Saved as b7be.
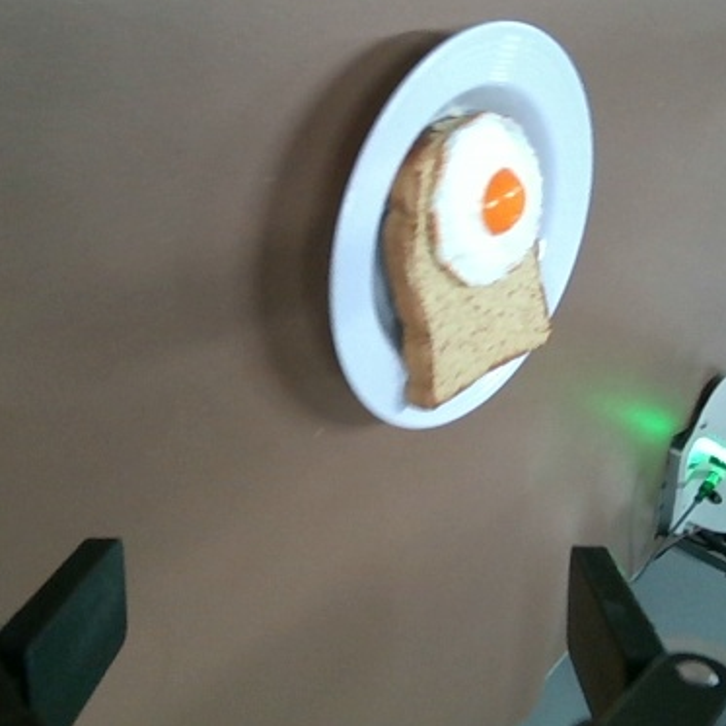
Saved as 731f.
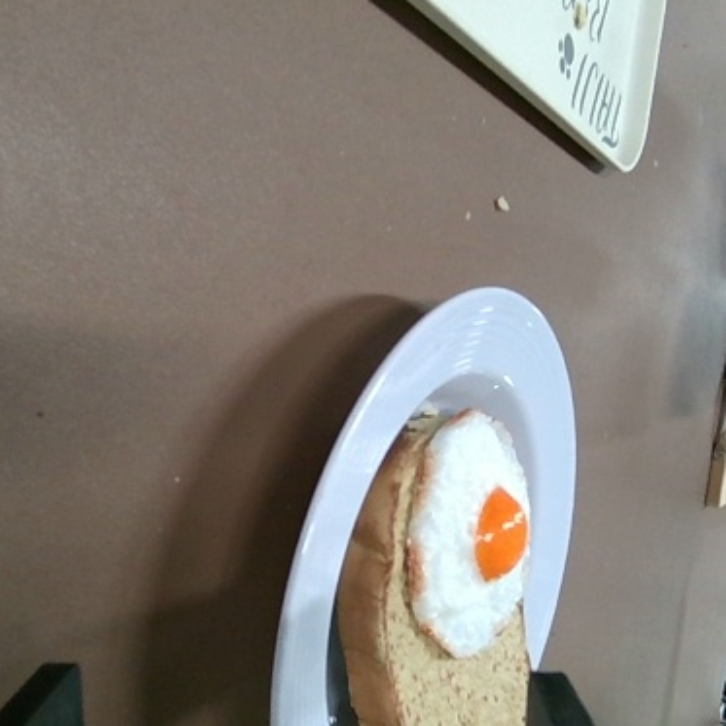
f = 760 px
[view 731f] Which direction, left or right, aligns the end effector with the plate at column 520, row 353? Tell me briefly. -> Should be right.
